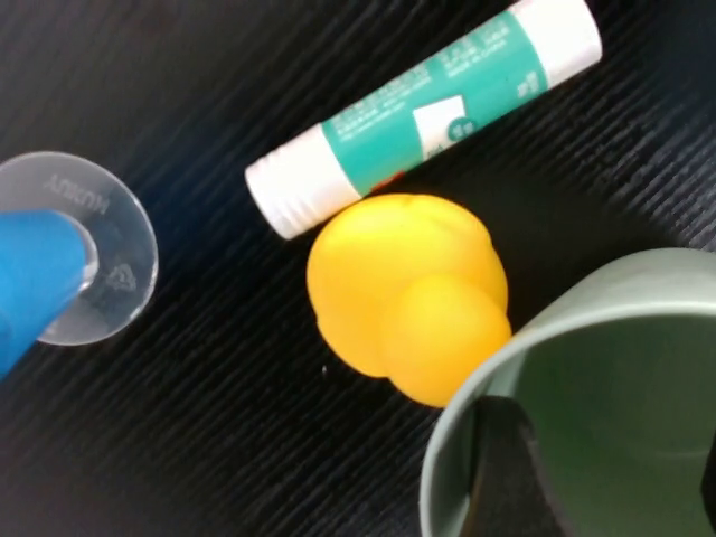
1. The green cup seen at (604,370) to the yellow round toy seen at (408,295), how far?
64 millimetres
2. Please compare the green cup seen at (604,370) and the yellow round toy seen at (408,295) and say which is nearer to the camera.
The yellow round toy
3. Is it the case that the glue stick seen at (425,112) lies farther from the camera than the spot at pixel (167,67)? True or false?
False
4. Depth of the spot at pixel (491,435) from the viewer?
97 millimetres
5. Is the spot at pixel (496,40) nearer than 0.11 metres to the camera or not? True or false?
False
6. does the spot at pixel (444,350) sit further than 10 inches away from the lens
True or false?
False
